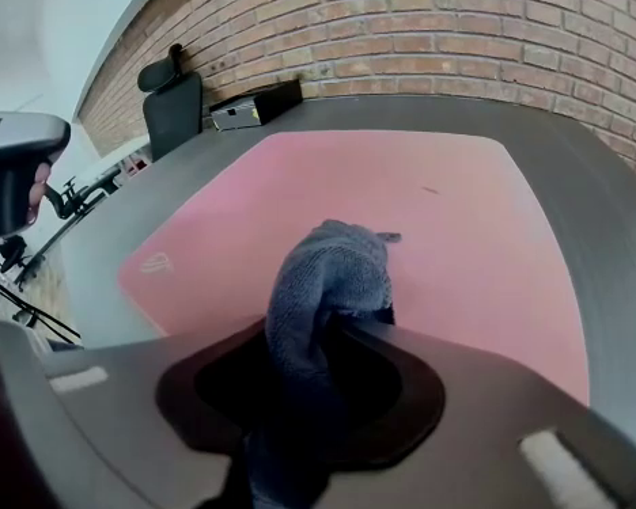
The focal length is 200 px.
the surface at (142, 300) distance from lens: 173 mm
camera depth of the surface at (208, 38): 473 mm
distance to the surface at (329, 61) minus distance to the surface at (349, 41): 66 mm
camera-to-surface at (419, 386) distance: 54 mm
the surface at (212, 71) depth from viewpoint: 593 mm
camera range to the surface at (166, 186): 335 mm
